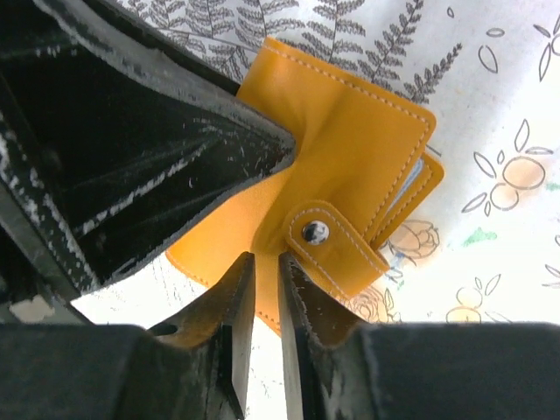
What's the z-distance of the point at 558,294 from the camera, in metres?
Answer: I'd estimate 0.140 metres.
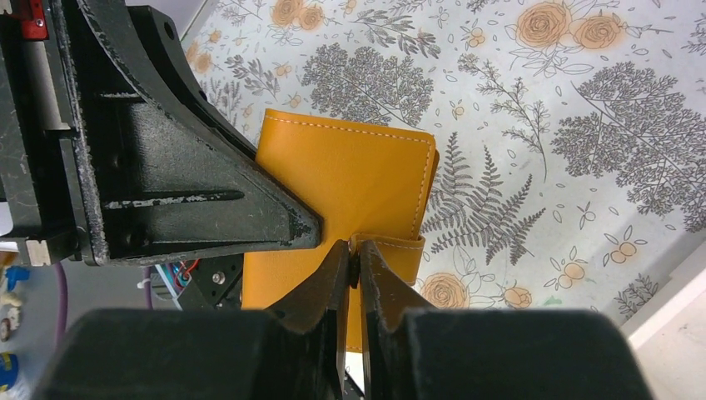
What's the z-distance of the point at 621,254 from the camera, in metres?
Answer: I'd estimate 0.248 metres.
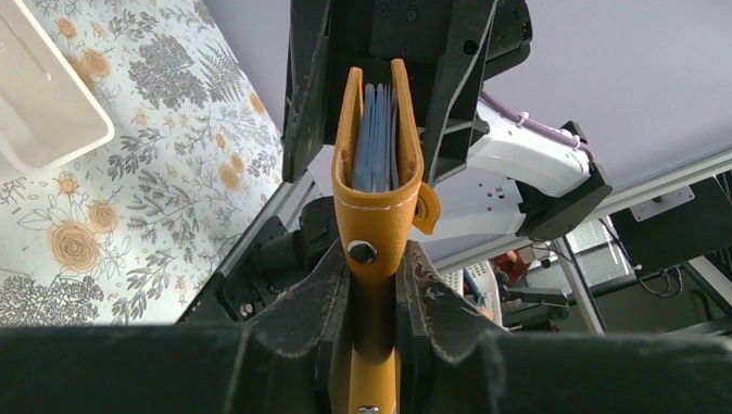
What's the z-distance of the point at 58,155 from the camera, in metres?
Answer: I'd estimate 0.329 metres.
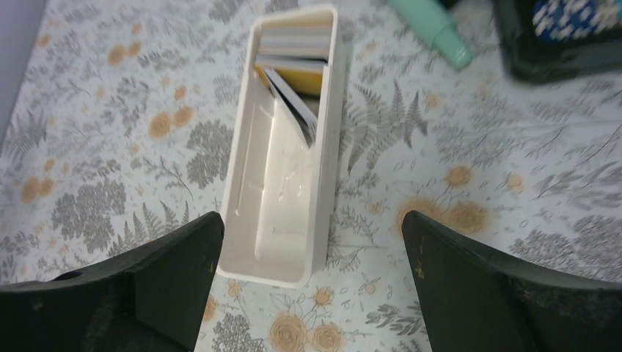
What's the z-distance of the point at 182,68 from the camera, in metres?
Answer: I'd estimate 0.452 metres.
